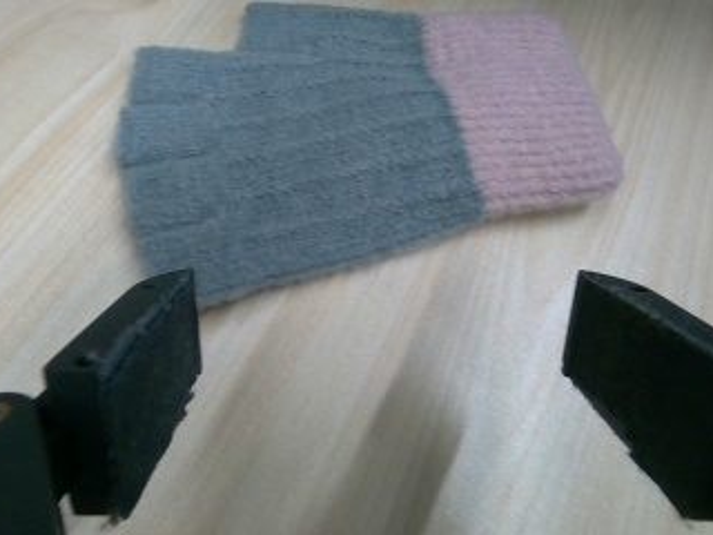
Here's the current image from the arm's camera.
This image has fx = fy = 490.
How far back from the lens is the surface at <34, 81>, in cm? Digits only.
15.3
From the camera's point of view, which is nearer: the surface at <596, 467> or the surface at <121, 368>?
surface at <121, 368>
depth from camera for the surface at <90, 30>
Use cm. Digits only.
16.5
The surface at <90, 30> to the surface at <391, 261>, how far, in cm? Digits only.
13.3
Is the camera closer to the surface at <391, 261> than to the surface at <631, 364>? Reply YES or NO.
NO
